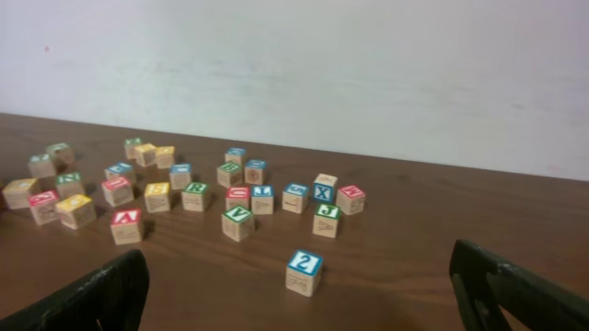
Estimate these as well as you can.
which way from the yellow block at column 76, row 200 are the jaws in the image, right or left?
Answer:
Right.
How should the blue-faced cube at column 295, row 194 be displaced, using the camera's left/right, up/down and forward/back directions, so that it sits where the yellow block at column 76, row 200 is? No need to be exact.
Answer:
29 cm to the left / 1 cm down / 4 cm back.
